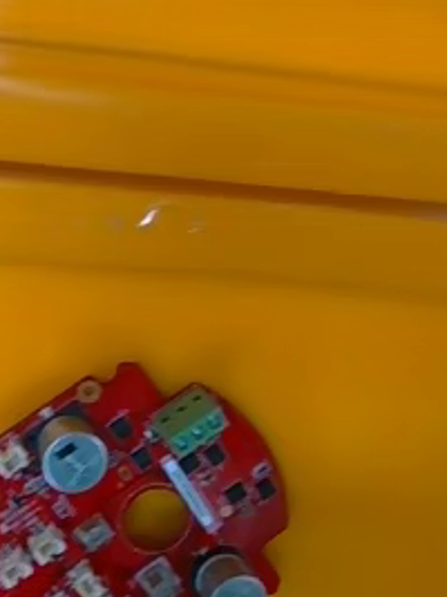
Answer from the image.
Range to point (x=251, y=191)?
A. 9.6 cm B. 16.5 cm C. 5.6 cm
B. 16.5 cm
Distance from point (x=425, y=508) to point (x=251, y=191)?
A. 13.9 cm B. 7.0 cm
A. 13.9 cm
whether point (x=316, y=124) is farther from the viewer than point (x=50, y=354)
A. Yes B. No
B. No
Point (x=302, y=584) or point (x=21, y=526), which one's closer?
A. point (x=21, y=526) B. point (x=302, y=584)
A. point (x=21, y=526)
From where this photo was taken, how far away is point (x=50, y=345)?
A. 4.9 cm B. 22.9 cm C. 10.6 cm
B. 22.9 cm
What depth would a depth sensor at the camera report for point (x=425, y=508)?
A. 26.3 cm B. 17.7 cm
A. 26.3 cm
